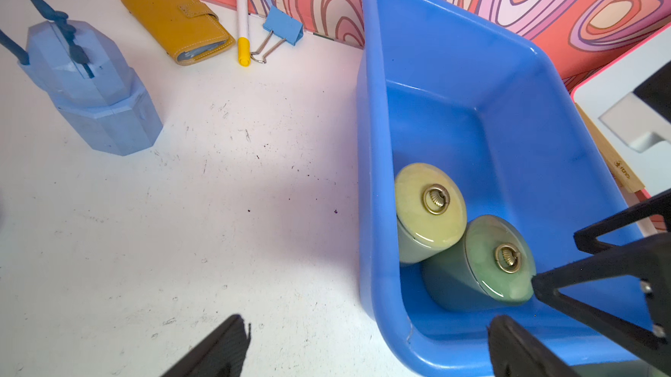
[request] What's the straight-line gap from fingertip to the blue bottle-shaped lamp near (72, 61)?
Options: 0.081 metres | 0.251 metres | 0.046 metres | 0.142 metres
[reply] 0.251 metres
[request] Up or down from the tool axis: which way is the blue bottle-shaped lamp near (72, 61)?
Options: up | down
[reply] up
